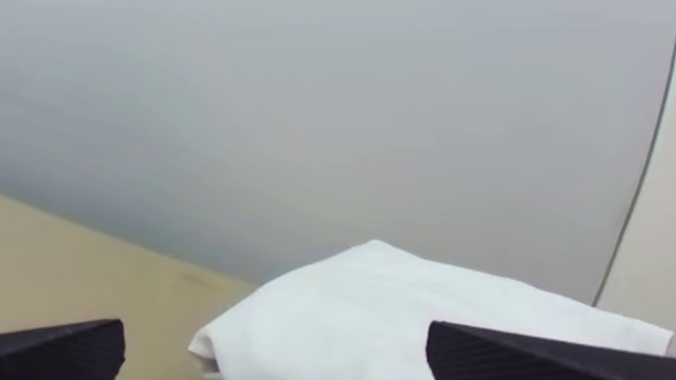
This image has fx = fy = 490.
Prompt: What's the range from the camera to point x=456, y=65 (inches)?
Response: 23.6 inches, roughly.

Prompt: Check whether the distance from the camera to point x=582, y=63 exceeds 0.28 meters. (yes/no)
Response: yes

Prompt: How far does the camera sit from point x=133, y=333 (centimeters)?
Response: It's about 35.2 centimeters away.

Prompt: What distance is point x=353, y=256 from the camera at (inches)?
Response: Roughly 15.7 inches from the viewpoint.

